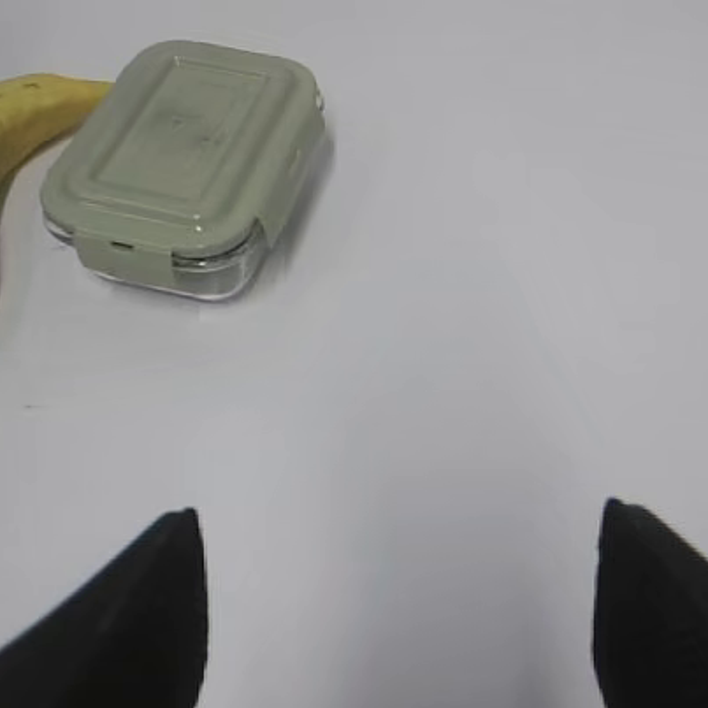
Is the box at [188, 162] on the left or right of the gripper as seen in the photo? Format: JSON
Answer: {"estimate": "left"}
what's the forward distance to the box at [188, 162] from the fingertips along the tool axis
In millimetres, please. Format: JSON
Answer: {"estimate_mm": 323}
